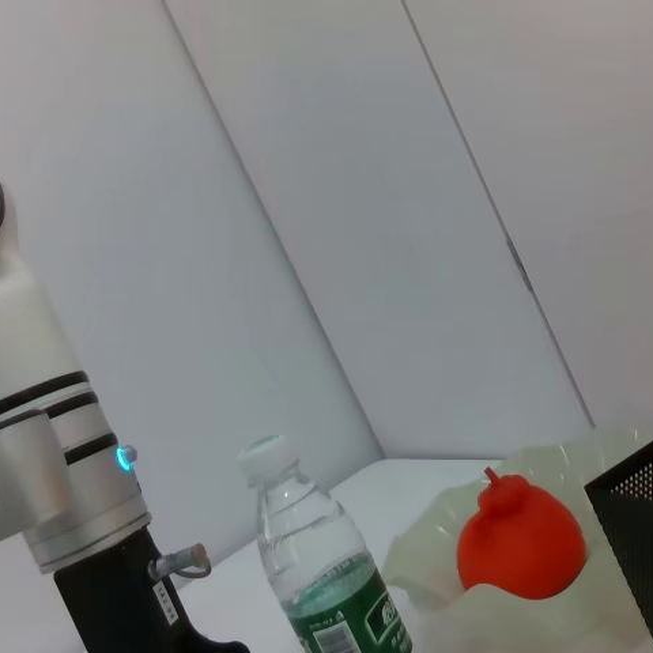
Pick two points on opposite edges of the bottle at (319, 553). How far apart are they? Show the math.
Real size ≈ 5.9 cm
Opposite edges: (268, 578), (361, 534)
Size in pixels = sqrt((361 - 268)^2 + (578 - 534)^2) = 103 px
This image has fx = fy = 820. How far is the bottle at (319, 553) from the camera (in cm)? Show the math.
Distance = focal length * real size / size in pixels = 820 * 5.9 / 103 = 47.0 cm
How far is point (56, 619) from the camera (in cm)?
85.8
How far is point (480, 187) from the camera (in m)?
0.677
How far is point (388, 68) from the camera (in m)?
0.708
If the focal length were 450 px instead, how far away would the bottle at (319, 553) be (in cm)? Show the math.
Distance = focal length * real size / size in pixels = 450 * 5.9 / 103 = 25.8 cm
